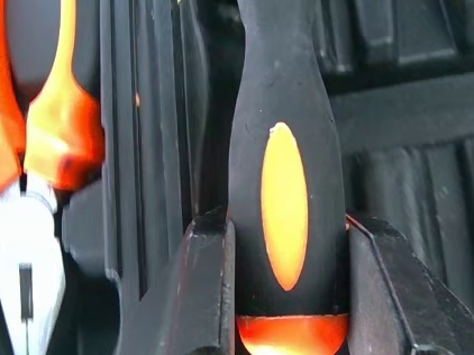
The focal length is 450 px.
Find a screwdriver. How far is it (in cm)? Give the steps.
Position in the image: (283, 153)
Endpoints: (231, 150), (338, 145)
Size in the image = √((338 − 231)² + (150 − 145)²) = 107 px
Actual size ≈ 2.0 cm
Depth = focal length × actual size ÷ size in the image = 450 × 2.0 ÷ 107 = 8.4 cm
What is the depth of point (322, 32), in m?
0.107
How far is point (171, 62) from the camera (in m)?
0.106
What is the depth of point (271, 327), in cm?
7.8
